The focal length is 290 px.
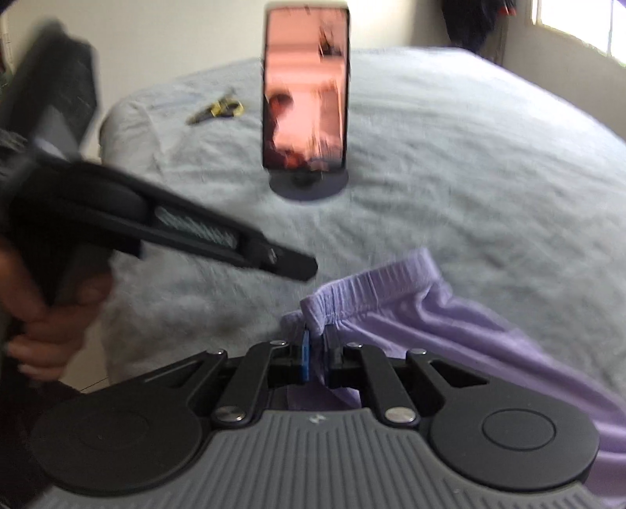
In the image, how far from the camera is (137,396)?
2.19 inches

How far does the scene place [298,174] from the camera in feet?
1.043

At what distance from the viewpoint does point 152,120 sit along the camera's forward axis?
47.7 cm

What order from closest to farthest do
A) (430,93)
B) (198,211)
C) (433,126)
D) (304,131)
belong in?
(198,211)
(304,131)
(433,126)
(430,93)

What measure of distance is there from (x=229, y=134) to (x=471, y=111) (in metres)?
0.477

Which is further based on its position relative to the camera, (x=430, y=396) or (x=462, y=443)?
(x=430, y=396)

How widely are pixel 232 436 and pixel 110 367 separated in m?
0.179

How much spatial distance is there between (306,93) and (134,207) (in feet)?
0.665

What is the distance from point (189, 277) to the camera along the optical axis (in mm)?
213

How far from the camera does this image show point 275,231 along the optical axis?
25.0 cm

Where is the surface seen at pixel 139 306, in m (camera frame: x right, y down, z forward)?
(-0.136, 0.036, 0.193)

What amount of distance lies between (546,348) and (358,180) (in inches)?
9.61

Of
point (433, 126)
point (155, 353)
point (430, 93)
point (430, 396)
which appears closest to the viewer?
point (430, 396)

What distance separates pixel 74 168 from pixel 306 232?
0.652 ft

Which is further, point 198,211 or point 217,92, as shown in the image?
point 217,92

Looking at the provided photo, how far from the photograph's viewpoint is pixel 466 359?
135mm

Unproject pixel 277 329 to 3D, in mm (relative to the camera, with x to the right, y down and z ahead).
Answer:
(-25, 45, 187)

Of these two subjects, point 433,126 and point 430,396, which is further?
point 433,126

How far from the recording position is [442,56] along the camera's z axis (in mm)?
1052

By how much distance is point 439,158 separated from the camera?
33.7 cm

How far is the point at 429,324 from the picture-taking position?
154 millimetres

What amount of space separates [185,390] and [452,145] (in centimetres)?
42.8

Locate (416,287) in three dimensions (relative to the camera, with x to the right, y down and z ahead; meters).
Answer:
(0.064, 0.017, 0.175)
